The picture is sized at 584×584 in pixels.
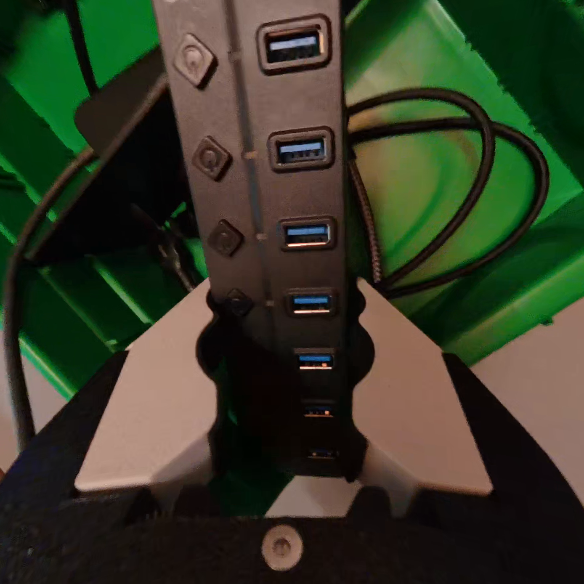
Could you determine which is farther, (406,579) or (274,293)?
(274,293)

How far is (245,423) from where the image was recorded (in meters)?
0.131

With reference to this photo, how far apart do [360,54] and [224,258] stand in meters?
0.132

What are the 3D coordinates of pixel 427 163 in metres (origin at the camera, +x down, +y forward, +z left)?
(-0.063, 0.176, -0.067)

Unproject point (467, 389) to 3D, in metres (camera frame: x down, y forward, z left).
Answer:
(0.024, 0.082, -0.042)

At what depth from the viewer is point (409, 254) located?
184 mm

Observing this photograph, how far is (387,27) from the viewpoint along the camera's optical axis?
168 millimetres

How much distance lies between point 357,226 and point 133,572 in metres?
0.146

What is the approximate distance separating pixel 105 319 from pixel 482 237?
0.606 ft

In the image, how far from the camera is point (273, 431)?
0.130m

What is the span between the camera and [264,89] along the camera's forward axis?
8.9 cm

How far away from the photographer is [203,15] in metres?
0.085

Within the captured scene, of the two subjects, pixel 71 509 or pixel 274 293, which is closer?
pixel 71 509

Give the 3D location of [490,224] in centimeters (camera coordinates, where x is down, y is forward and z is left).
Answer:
(-3.2, 17.5, -9.9)

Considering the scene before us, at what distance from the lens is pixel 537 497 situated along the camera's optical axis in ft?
0.193

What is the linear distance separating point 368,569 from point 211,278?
8.8 cm

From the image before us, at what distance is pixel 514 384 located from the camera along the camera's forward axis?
0.187 m

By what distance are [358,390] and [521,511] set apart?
36 mm

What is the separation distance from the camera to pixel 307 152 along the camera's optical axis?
3.70 inches

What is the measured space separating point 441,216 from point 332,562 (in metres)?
0.168
